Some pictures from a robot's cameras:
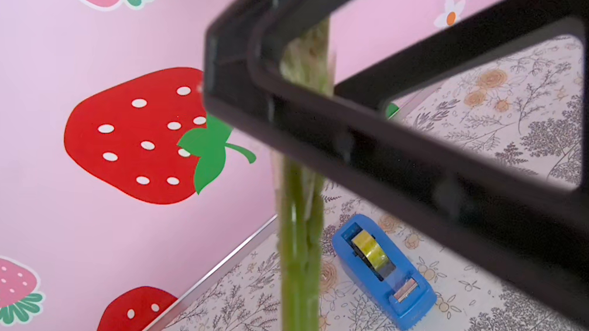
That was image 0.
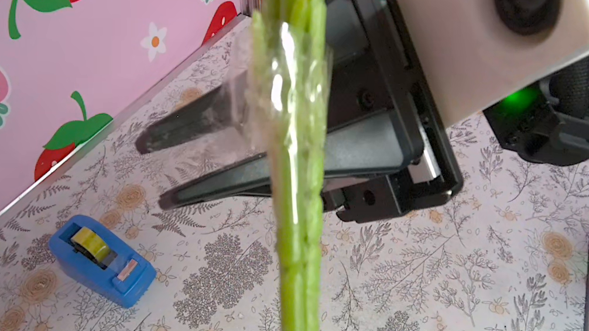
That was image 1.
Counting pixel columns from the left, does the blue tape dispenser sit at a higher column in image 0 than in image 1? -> Yes
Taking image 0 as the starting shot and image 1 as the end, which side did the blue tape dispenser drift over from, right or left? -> Right
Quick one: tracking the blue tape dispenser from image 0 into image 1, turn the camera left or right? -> Left
